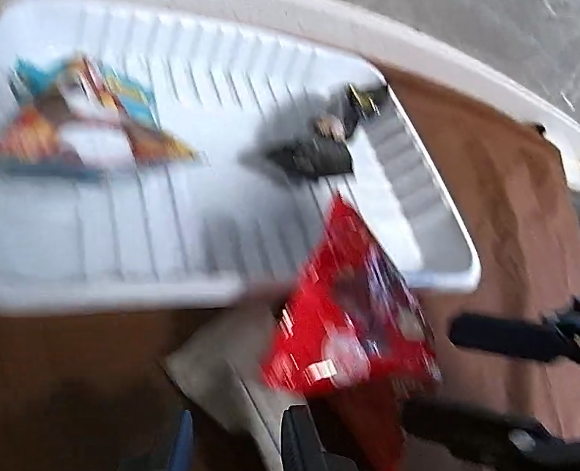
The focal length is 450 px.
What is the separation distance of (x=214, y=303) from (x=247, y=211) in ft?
0.22

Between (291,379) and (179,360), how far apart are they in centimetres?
6.7

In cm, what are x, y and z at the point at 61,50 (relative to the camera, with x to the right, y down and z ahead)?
(-13.9, -12.4, 24.2)

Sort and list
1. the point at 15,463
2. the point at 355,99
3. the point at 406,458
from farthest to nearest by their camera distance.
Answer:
1. the point at 355,99
2. the point at 406,458
3. the point at 15,463

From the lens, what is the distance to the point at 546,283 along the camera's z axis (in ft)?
1.32

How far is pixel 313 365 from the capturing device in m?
0.14

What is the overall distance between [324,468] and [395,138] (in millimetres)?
289

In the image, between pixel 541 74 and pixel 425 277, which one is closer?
pixel 425 277

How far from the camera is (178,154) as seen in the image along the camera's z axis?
0.20 meters

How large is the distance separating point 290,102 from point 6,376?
0.869 ft

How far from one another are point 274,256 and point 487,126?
40.9 centimetres

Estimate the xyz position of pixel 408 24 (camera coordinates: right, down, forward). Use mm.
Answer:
(118, -209, 396)

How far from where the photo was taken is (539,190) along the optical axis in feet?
1.69

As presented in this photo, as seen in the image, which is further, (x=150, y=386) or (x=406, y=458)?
(x=406, y=458)

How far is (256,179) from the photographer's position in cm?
27.2

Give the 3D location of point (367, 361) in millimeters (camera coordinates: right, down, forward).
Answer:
(28, 44, 155)

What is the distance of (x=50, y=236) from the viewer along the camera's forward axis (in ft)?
0.61

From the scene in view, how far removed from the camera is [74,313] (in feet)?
0.56

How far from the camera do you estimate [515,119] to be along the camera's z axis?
57.6 cm

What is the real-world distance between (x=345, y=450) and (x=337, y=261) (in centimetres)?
10.3

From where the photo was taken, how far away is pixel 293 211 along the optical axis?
268 mm

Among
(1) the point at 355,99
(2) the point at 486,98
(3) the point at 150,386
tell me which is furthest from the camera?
(2) the point at 486,98

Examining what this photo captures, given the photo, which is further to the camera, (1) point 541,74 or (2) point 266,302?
(1) point 541,74
